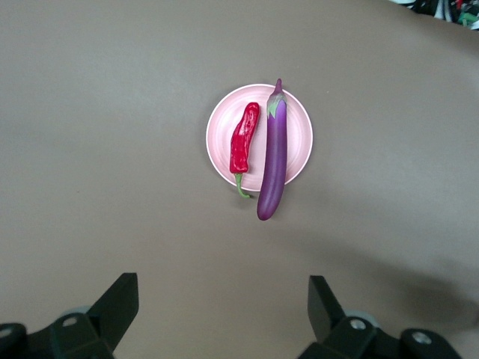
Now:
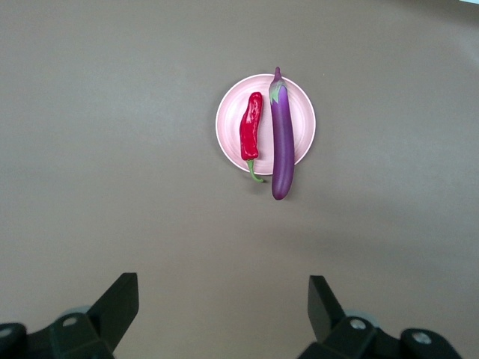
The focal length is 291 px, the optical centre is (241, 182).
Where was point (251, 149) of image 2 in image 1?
[240, 162]
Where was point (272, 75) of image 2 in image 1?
[273, 87]
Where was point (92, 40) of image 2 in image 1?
[84, 22]
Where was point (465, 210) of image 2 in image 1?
[454, 251]
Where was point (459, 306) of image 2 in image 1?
hidden
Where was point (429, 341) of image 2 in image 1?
on the gripper
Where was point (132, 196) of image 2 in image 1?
[110, 195]
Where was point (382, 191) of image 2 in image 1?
[372, 221]
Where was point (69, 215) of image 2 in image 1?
[41, 207]
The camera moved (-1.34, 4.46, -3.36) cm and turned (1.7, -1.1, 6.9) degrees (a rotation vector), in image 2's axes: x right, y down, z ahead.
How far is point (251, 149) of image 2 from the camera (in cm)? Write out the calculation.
Same point in image 1: (240, 162)
Lens distortion: small
Corrected for the turn = (240, 162) rotated by (-1.7, 1.1, -6.9) degrees = (244, 171)
Parallax in y = 171 - 149 = 22 px
Pixels from centre = 171 - 182 = -11 px
Depth = (focal length * move down - pixels from centre * move ahead) / parallax = (291 * 4.46 - (-11) * (-3.36)) / 22 = (1297.86 - 36.96) / 22 = 1260.9 / 22 = 57.3 cm
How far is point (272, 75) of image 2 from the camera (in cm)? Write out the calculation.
Same point in image 1: (273, 87)
Lens distortion: small
Corrected for the turn = (273, 87) rotated by (-1.7, 1.1, -6.9) degrees = (267, 93)
Parallax in y = 93 - 75 = 18 px
Pixels from centre = 93 - 182 = -89 px
Depth = (focal length * move down - pixels from centre * move ahead) / parallax = (291 * 4.46 - (-89) * (-3.36)) / 18 = (1297.86 - 299.04) / 18 = 998.82 / 18 = 55.5 cm
